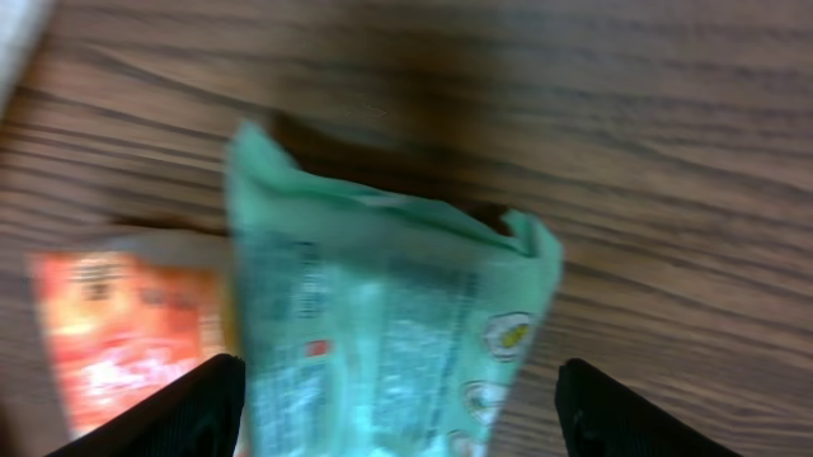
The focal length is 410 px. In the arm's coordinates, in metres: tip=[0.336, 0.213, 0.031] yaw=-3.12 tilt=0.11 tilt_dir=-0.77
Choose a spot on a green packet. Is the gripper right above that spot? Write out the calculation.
Green packet: at (394, 298)
Going straight down, the gripper lands at: (404, 357)
Error right in the image ≈ -0.003 m
Error up in the image ≈ 0.016 m
Image right, in the arm's axes = (cos(yaw), sin(yaw)) = (cos(-3.12), sin(-3.12)) = (-1.000, -0.022)
Image up, in the arm's axes = (-sin(yaw), cos(yaw)) = (0.022, -1.000)
Move = error right × image right + error up × image up = -0.003 × (-1.000, -0.022) + 0.016 × (0.022, -1.000) = (0.003, -0.016) m
Target = tip + move = (0.336, 0.213) + (0.003, -0.016) = (0.339, 0.197) m
Distance to move = √(0.003² + (-0.016)²) = 0.016 m
Lined up (within 0.02 m)? 0.016 < 0.02, so yes
